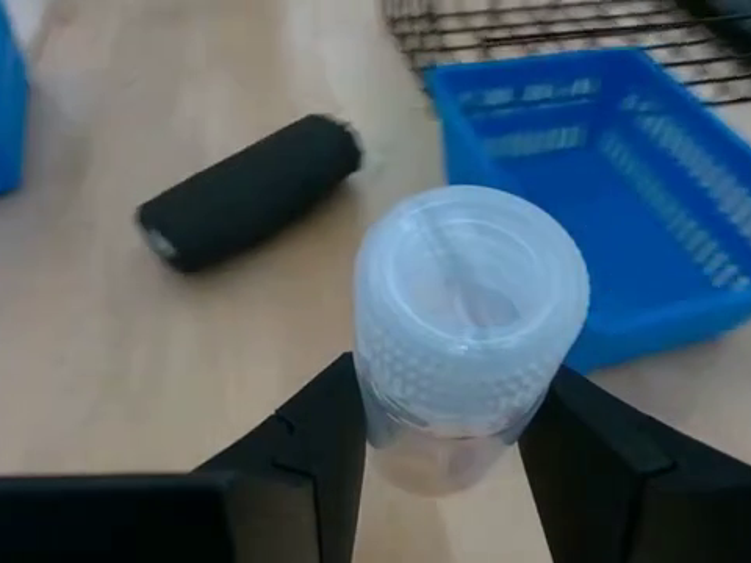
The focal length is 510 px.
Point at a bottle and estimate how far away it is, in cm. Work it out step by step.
Location: (471, 274)
Endpoints: (356, 339), (572, 343)
Size in pixels = sqrt((572 - 356)^2 + (343 - 339)^2) = 216 px
Real size ≈ 2.9 cm
Distance from the camera = focal length * real size / size in pixels = 510 * 2.9 / 216 = 6.8 cm
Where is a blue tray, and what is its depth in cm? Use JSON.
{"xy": [576, 130], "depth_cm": 27.3}
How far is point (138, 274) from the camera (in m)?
0.229
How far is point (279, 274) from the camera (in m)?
0.232
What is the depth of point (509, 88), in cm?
24.6
